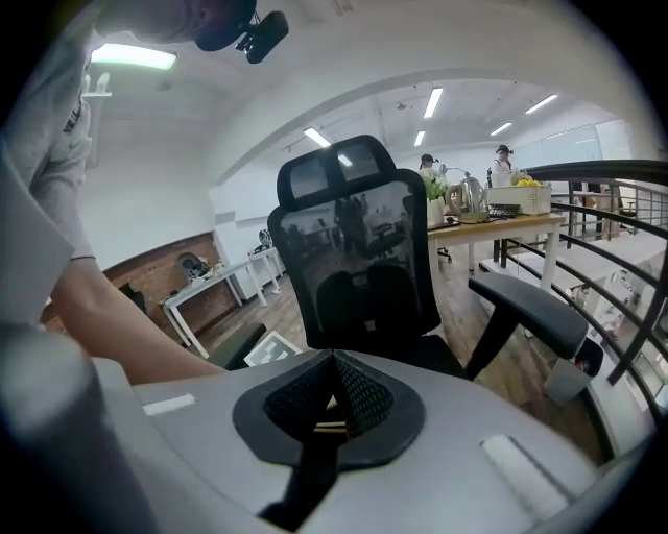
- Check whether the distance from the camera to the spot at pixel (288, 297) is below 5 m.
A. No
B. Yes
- B
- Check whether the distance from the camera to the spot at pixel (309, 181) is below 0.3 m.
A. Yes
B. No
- B
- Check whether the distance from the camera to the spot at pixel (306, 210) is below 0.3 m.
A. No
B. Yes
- A
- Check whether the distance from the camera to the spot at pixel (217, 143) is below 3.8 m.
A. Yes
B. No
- A
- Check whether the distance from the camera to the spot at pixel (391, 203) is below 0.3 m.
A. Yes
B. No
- B
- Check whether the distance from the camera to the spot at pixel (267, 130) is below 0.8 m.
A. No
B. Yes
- A
